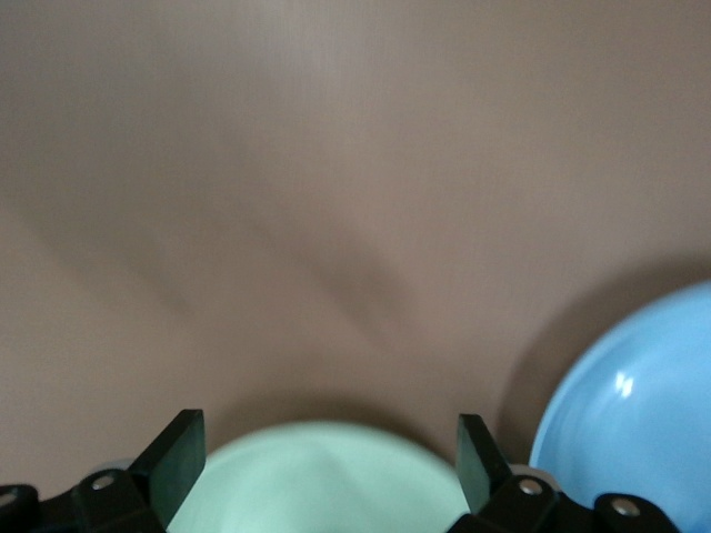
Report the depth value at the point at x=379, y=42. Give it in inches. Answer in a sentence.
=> The estimated depth of the point at x=379, y=42 from the camera is 8.1in.
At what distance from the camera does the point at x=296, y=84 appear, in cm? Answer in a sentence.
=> The camera is separated from the point at x=296, y=84 by 21.3cm.
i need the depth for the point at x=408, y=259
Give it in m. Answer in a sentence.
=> The z-distance from the camera to the point at x=408, y=259 is 0.221m.
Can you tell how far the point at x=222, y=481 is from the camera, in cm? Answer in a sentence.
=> The point at x=222, y=481 lies at roughly 23.5cm from the camera.
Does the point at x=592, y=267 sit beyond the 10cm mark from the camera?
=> Yes
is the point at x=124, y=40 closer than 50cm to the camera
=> Yes
